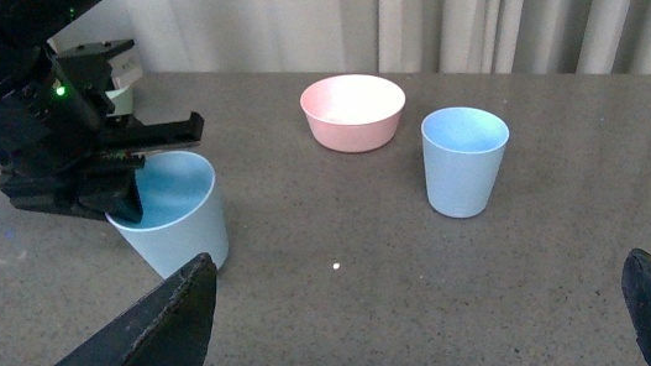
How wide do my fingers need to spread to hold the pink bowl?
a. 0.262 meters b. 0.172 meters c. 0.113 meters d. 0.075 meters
c
